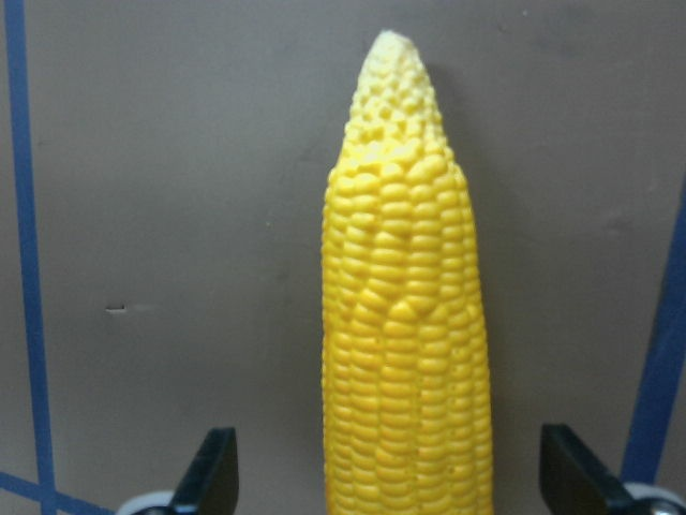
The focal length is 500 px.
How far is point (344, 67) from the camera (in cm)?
15.5
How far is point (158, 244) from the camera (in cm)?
18.8
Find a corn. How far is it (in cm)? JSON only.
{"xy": [405, 365], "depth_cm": 12.0}
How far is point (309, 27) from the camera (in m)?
0.156
